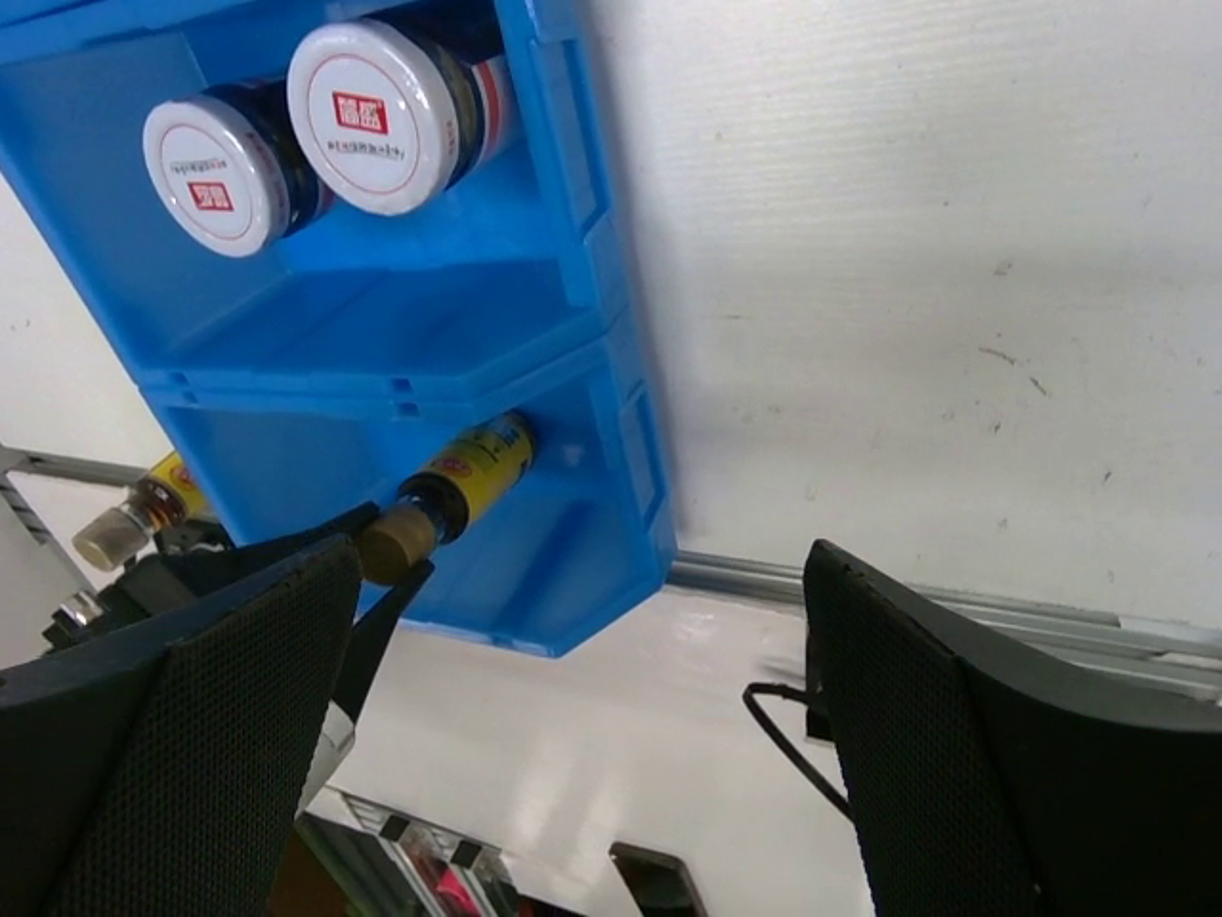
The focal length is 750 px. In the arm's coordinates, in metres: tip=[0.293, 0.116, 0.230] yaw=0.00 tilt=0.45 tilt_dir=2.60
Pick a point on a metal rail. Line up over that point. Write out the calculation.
Metal rail: at (1032, 621)
Where the gripper would land: (802, 210)
Gap right in the picture ~ 0.152 m
Gap up in the picture ~ -0.198 m
Picture right, in the arm's axes = (cos(yaw), sin(yaw)) = (cos(0.00), sin(0.00)) = (1.000, 0.000)
Picture up, in the arm's axes = (-sin(yaw), cos(yaw)) = (0.000, 1.000)
Move = gap right * picture right + gap up * picture up = 0.152 * (1.000, 0.000) + (-0.198) * (0.000, 1.000) = (0.152, -0.198) m
New position = tip + move = (0.293, 0.116) + (0.152, -0.198) = (0.445, -0.082) m
Length of the move = sqrt(0.152**2 + (-0.198)**2) = 0.250 m
Lined up before moving (within 0.02 m)? 0.250 >= 0.02, so no
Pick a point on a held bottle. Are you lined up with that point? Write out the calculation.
Held bottle: at (455, 484)
Where the gripper would land: (802, 210)
Gap right in the picture ~ -0.123 m
Gap up in the picture ~ -0.113 m
Picture right, in the arm's axes = (cos(yaw), sin(yaw)) = (cos(0.00), sin(0.00)) = (1.000, 0.000)
Picture up, in the arm's axes = (-sin(yaw), cos(yaw)) = (0.000, 1.000)
Move = gap right * picture right + gap up * picture up = -0.123 * (1.000, 0.000) + (-0.113) * (0.000, 1.000) = (-0.123, -0.113) m
New position = tip + move = (0.293, 0.116) + (-0.123, -0.113) = (0.170, 0.003) m
Length of the move = sqrt((-0.123)**2 + (-0.113)**2) = 0.167 m
Lined up (within 0.02 m)? 0.167 >= 0.02, so no
